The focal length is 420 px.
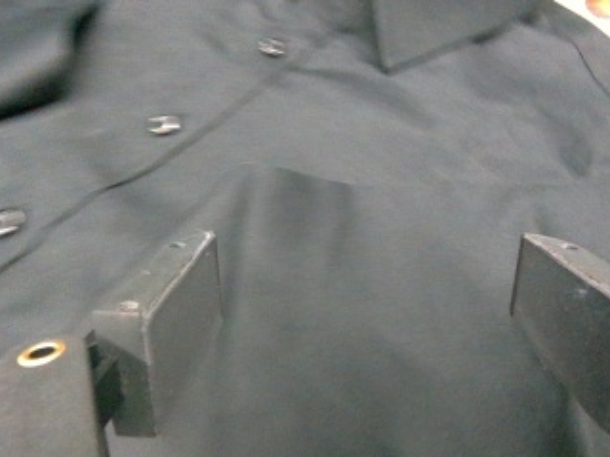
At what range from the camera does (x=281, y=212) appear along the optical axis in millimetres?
155

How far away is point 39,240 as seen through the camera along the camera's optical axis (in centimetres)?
15.0

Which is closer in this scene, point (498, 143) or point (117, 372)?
point (117, 372)

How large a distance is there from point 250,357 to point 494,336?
7.9 centimetres

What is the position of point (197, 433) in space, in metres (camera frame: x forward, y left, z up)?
(0.113, 0.029, -0.055)

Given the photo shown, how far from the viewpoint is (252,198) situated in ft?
0.514

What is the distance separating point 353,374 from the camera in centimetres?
13.1

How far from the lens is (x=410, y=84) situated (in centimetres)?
19.2

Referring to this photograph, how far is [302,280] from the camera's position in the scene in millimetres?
145

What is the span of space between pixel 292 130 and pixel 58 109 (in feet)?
0.319

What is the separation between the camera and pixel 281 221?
154mm

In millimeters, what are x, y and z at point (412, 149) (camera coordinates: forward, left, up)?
(174, -46, 34)

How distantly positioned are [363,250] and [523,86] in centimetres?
12.3

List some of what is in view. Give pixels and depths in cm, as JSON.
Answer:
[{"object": "shirt", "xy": [420, 170], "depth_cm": 16.9}]

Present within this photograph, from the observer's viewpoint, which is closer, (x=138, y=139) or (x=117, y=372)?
(x=117, y=372)

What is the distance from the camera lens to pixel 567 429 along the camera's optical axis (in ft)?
0.364

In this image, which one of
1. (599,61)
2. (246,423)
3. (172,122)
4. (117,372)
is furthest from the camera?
(599,61)

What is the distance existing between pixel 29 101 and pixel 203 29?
0.083 meters
